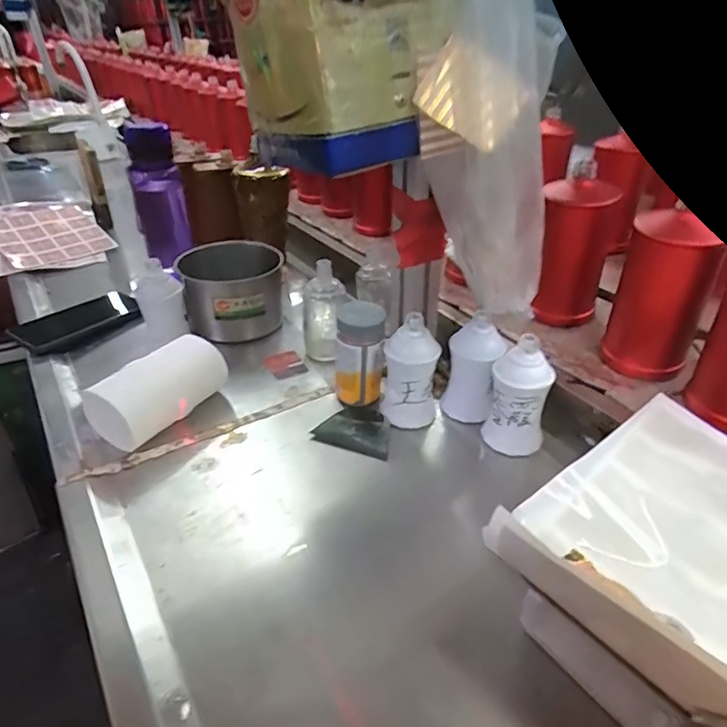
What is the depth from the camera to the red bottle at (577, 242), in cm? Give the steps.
Opposite edges: (584, 177), (569, 327)
Actual size across the line of sight ≈ 18.4 cm
Size in the image = √((584 - 569)² + (327 - 177)²) = 151 px
Focal length ≈ 530 px
Depth = focal length · actual size / size in the image = 530 · 18.4 / 151 = 64.6 cm
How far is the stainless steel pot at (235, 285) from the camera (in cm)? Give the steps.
Opposite edges: (174, 264), (284, 264)
Actual size across the line of sight ≈ 15.1 cm
Size in the image = 284 - 174 = 110 px
Depth = focal length · actual size / size in the image = 530 · 15.1 / 110 = 72.8 cm
